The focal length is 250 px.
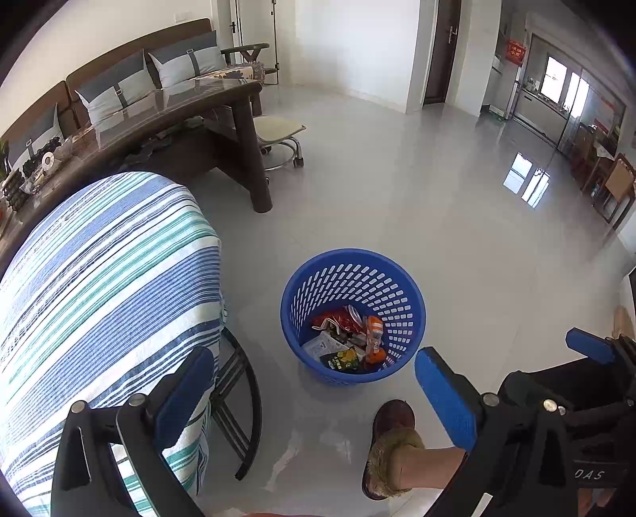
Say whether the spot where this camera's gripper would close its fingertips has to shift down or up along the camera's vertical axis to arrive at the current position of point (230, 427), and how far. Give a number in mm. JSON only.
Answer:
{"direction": "down", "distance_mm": 257}

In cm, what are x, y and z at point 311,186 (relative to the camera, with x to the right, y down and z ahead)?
(-0.7, -37.4, 98.7)

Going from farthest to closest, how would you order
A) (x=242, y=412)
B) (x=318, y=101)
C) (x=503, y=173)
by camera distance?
1. (x=318, y=101)
2. (x=503, y=173)
3. (x=242, y=412)

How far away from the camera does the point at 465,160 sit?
4.137ft

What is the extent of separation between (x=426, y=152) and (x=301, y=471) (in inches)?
64.33

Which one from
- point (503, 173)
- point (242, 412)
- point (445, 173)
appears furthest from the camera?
point (503, 173)

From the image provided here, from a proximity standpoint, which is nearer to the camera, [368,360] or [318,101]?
[368,360]

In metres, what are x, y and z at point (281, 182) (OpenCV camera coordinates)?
(-0.140, -0.399, 1.002)

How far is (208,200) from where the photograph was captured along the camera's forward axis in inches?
36.97

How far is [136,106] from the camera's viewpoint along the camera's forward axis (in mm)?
613

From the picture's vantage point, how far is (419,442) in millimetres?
375

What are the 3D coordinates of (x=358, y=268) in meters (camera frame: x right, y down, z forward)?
(0.093, -0.013, 0.500)

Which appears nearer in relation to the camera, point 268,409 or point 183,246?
point 183,246

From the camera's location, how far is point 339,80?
184.0 cm

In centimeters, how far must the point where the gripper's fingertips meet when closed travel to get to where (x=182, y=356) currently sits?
9.8

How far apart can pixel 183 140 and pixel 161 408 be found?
993 millimetres

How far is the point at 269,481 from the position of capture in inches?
16.50

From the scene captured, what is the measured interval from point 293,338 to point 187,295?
220mm

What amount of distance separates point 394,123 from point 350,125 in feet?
1.284

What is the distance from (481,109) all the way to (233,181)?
3.451m

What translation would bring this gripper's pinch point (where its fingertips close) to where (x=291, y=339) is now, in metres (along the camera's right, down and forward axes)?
(-0.033, 0.065, 0.240)

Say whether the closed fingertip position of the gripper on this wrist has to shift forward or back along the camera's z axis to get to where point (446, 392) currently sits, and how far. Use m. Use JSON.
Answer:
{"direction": "back", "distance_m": 0.055}

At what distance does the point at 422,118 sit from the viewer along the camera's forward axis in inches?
65.11

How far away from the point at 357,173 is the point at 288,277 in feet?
2.104

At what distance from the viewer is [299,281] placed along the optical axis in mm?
449

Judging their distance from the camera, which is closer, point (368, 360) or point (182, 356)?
point (182, 356)

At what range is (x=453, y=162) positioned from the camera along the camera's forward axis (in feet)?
3.994
